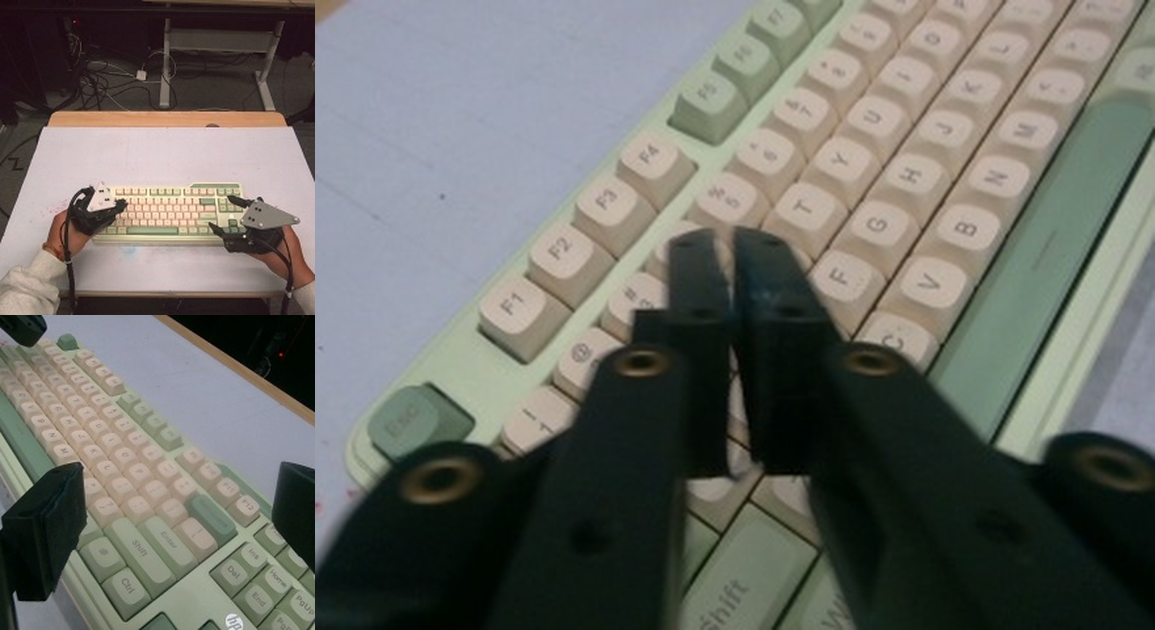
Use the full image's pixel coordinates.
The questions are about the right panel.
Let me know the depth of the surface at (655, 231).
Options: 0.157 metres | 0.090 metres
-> 0.157 metres
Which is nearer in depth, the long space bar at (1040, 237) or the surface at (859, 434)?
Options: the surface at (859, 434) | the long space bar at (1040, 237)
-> the surface at (859, 434)
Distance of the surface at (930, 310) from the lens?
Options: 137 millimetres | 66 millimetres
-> 137 millimetres
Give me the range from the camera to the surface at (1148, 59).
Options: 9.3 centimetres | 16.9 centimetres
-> 16.9 centimetres
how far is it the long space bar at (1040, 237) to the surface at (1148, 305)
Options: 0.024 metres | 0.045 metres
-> 0.045 metres
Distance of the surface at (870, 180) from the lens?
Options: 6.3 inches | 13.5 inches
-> 6.3 inches
